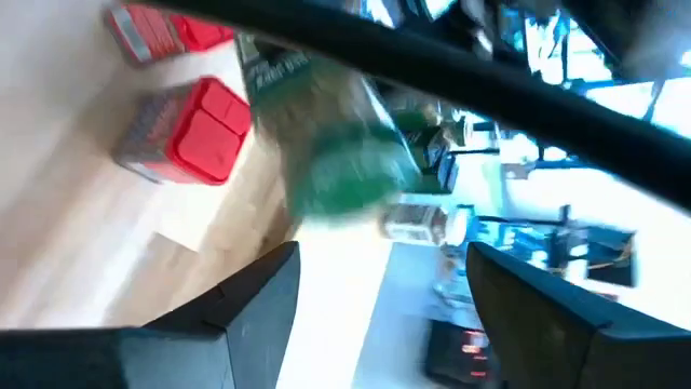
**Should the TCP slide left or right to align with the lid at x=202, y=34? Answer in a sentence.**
Horizontally, the lid at x=202, y=34 is offset from the gripper to the left.

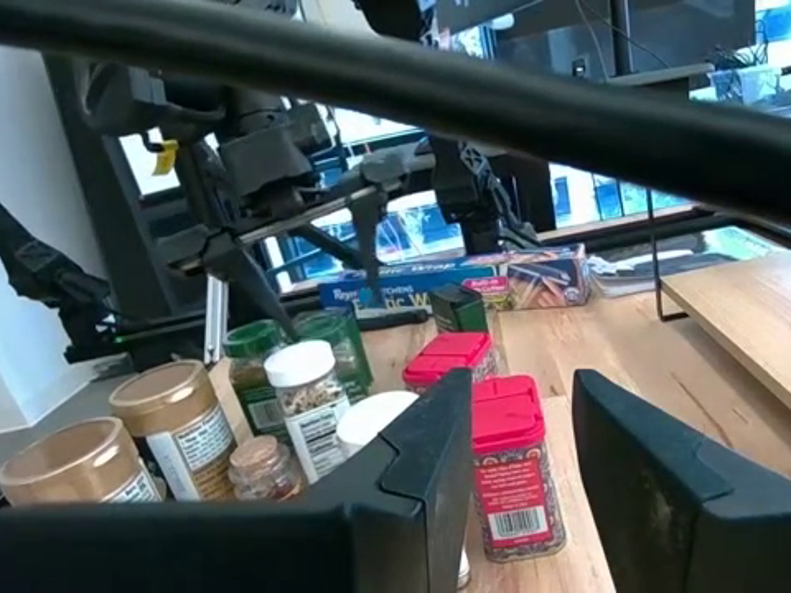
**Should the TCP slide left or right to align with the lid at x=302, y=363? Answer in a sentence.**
Horizontally, the lid at x=302, y=363 is offset from the gripper to the left.

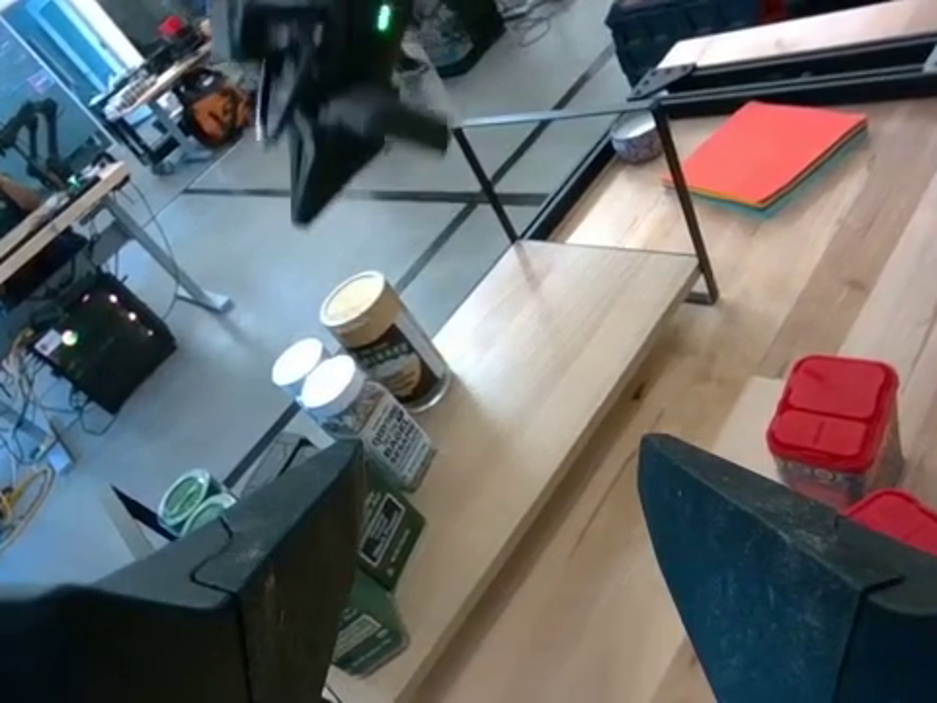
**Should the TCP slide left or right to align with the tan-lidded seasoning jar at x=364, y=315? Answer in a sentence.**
Horizontally, the tan-lidded seasoning jar at x=364, y=315 is offset from the gripper to the left.

